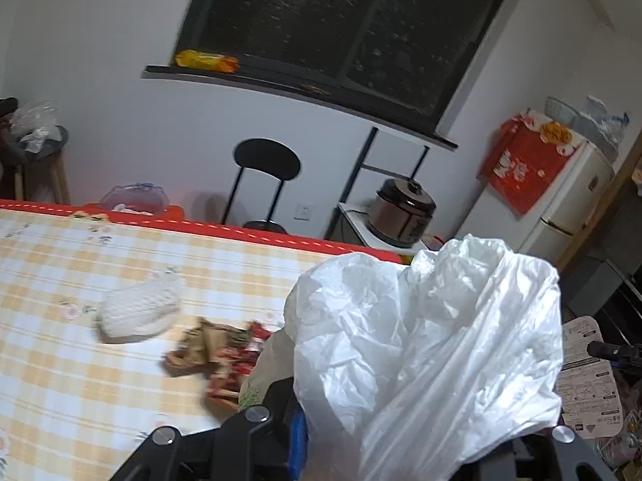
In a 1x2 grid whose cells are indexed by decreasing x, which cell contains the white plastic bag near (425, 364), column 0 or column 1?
column 0

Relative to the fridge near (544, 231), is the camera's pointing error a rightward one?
no

